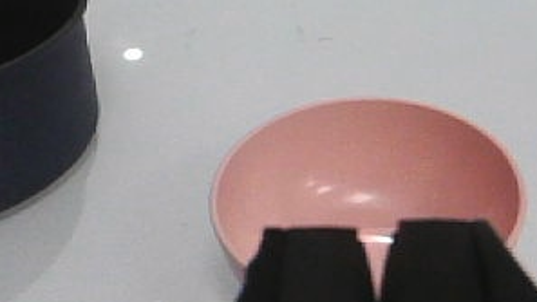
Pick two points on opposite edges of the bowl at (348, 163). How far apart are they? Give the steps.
Actual size ≈ 13.3 cm
Edges: (212, 190), (523, 190)
Apparent size = 523 - 212 = 311 px
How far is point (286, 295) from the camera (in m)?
0.096
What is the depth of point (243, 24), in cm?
62.0
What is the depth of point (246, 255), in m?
0.382
